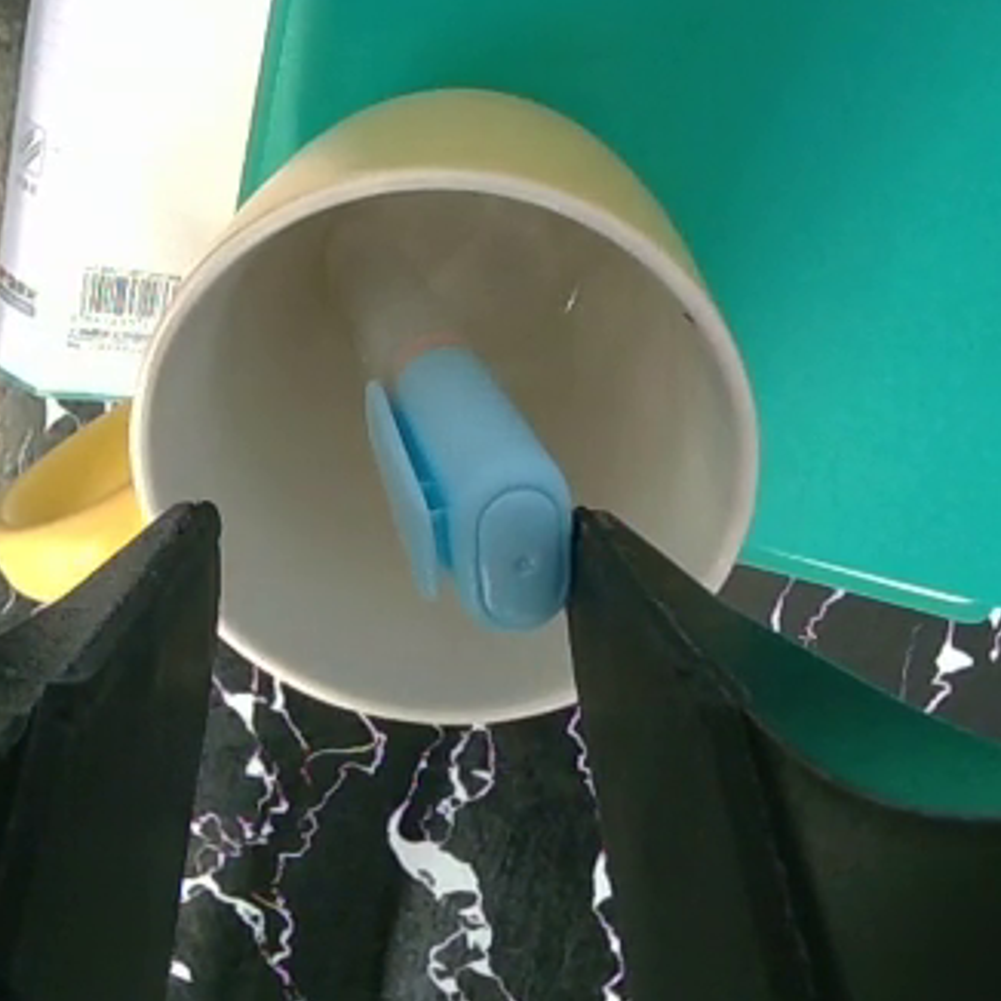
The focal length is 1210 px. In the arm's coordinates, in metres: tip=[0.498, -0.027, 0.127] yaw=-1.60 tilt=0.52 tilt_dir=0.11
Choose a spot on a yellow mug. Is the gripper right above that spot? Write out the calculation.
Yellow mug: pixel (560, 268)
Where the gripper would land: (384, 532)
Offset right in the picture ≈ 0.025 m
Offset up in the picture ≈ 0.008 m
Picture right, in the arm's axes = (cos(yaw), sin(yaw)) = (cos(-1.60), sin(-1.60)) = (-0.029, -1.000)
Picture up, in the arm's axes = (-sin(yaw), cos(yaw)) = (1.000, -0.029)
Move = offset right * picture right + offset up * picture up = 0.025 * (-0.029, -1.000) + 0.008 * (1.000, -0.029) = (0.007, -0.025) m
Target = tip + move = (0.498, -0.027) + (0.007, -0.025) = (0.505, -0.052) m
Length of the move = sqrt(0.007^2 + (-0.025)^2) = 0.026 m
Lined up (within 0.02 m)? 0.026 >= 0.02, so no
